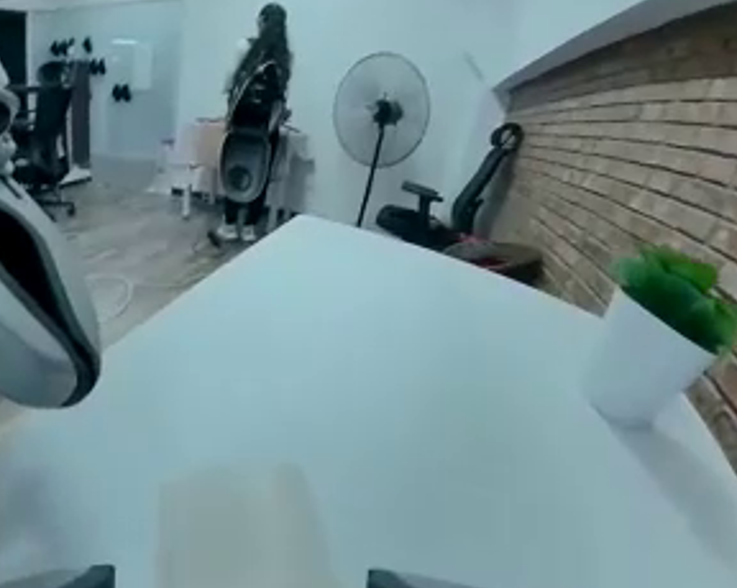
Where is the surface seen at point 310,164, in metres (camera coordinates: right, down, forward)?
(-0.446, -1.106, 3.324)

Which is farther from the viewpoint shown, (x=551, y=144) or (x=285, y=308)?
(x=551, y=144)

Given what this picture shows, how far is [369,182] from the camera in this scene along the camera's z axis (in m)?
3.167

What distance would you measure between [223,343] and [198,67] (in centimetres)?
377.5

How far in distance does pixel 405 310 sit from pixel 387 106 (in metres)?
2.883

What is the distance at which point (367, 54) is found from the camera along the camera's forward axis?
3.005 meters

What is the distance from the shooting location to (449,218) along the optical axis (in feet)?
9.084

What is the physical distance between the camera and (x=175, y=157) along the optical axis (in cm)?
339.5

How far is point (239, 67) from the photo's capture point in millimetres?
2823

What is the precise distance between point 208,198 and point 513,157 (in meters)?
2.556

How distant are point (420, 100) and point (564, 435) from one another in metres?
3.085

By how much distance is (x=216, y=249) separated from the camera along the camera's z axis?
2579 millimetres

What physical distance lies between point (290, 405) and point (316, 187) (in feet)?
10.987

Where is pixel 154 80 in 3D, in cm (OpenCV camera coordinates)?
(-210.7, -245.4, 366.4)

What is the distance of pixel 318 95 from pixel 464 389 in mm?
3346

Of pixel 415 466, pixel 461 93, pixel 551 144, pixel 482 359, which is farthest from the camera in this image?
pixel 461 93

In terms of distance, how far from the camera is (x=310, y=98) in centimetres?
315.5

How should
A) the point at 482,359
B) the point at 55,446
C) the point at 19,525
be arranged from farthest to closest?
1. the point at 482,359
2. the point at 55,446
3. the point at 19,525

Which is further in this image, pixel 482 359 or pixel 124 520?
pixel 482 359

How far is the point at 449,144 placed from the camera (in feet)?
10.445

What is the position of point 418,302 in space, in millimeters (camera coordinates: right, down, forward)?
(52, 9, 420)

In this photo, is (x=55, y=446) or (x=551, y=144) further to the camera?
(x=551, y=144)

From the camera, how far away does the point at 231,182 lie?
2729 mm
